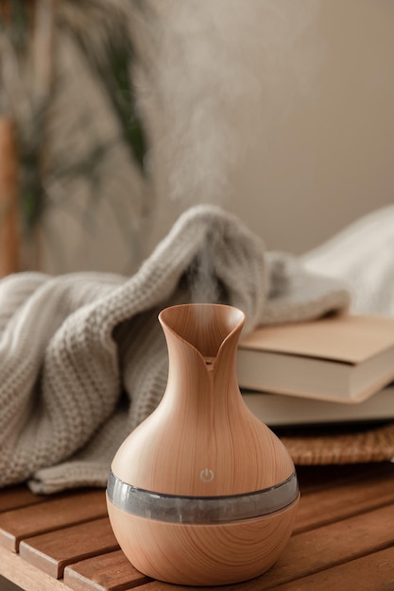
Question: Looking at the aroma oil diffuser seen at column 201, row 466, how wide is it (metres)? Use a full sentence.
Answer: Measured across, the aroma oil diffuser seen at column 201, row 466 comes to 0.095 metres.

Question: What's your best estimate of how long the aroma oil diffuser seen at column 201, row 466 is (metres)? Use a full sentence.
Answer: In the real world, the longest dimension of the aroma oil diffuser seen at column 201, row 466 is about 0.147 metres.

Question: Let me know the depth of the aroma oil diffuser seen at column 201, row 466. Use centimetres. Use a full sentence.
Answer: The depth of the aroma oil diffuser seen at column 201, row 466 is 60.1 centimetres.

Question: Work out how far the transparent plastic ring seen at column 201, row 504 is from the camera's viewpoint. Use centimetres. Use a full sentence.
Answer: The depth of the transparent plastic ring seen at column 201, row 504 is 59.6 centimetres.

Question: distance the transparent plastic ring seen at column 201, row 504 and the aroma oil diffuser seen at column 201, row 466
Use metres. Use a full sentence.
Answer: The distance separating the transparent plastic ring seen at column 201, row 504 and the aroma oil diffuser seen at column 201, row 466 is roughly 0.019 metres.

